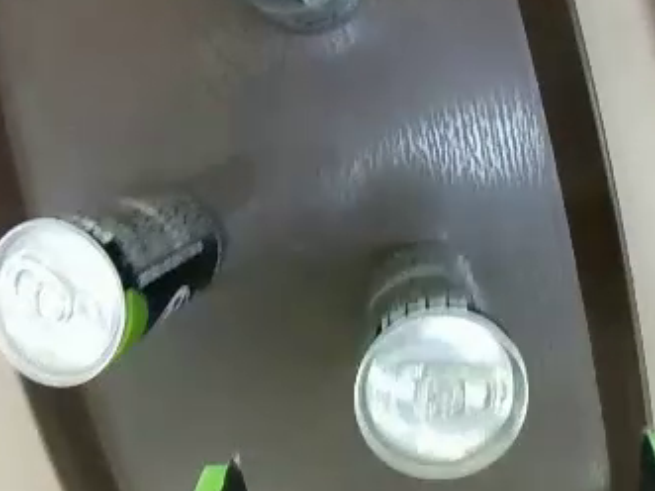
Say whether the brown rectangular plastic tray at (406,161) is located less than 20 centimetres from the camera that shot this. No.
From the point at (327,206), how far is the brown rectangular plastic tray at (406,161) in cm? 4.1
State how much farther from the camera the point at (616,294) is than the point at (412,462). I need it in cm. 10.0
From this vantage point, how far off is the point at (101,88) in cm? 32.1
